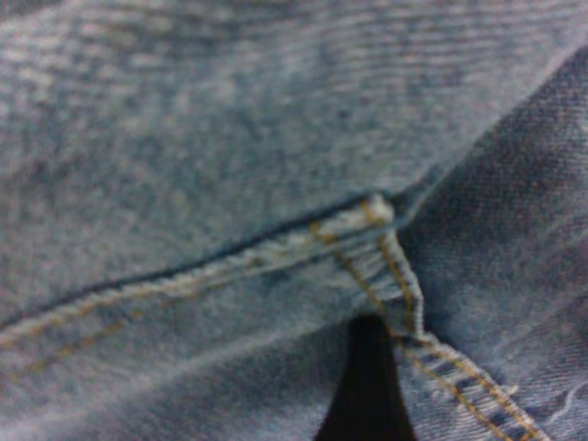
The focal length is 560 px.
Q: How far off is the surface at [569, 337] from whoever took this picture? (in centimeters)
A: 12.1
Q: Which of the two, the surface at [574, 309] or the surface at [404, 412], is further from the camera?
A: surface at [574, 309]
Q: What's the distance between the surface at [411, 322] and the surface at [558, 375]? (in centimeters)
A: 4.1
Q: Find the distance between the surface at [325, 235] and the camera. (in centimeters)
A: 9.1
